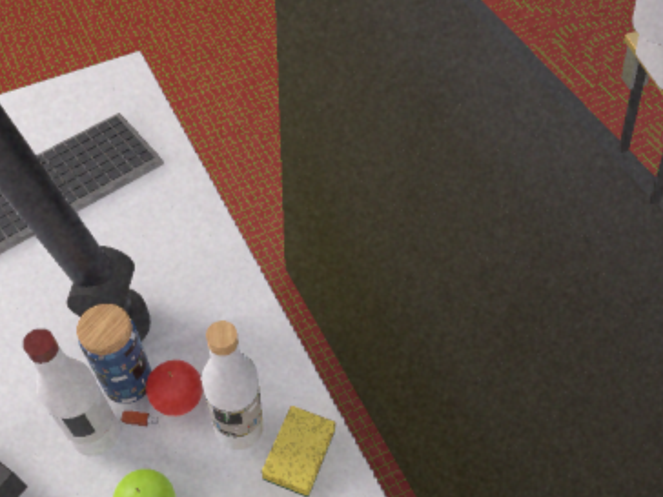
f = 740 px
What's the camera's distance to the sponge at (299, 450) in centimeters? -> 84.7
What's the z-distance of pixel (40, 232) from the camera in centimeters? -> 76.4
What's the length of the vector from the sponge at (299, 450) to the bottle at (232, 388) in centimeters? -> 14.8
Next: pixel (115, 179) or the bottle at (232, 388), which is closer to the camera? -> bottle at (232, 388)
How much farther into the scene does pixel (643, 124) lie than pixel (571, 248) in centimeters? -> 161.4
